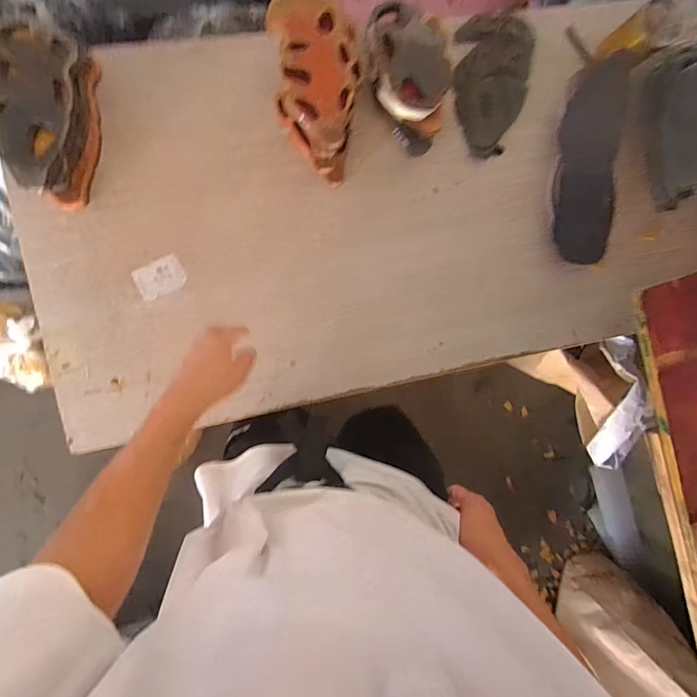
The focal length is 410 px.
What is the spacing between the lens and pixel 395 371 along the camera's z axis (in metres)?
0.70

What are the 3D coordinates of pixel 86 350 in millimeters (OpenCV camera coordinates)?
(-392, 3, 603)

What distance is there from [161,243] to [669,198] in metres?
0.88

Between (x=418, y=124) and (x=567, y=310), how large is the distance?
40.7cm

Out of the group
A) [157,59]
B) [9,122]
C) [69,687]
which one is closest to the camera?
[69,687]

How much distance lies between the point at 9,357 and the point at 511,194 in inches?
46.72

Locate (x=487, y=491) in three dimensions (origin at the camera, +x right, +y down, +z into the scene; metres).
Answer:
(0.546, 0.561, 1.643)

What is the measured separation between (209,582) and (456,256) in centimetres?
58.9

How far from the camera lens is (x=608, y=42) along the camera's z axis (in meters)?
0.69

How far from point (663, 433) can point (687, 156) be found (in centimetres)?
46.6

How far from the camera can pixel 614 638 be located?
1.39m

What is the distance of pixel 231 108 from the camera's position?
0.63 meters

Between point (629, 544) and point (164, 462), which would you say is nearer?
point (164, 462)

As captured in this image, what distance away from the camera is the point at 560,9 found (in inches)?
27.68

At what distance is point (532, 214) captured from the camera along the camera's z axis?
70.1 cm

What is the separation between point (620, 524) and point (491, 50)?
170.0 cm

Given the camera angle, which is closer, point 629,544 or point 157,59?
point 157,59

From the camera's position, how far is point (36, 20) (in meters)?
1.03

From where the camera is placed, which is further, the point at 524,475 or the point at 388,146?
the point at 524,475

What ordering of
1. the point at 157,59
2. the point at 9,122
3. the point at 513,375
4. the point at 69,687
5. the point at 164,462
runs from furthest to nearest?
the point at 513,375 > the point at 157,59 > the point at 9,122 > the point at 164,462 > the point at 69,687

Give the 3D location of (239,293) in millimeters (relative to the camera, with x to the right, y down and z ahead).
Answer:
(-174, -88, 649)

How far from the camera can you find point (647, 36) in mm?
652

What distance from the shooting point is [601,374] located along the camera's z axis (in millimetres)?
1181
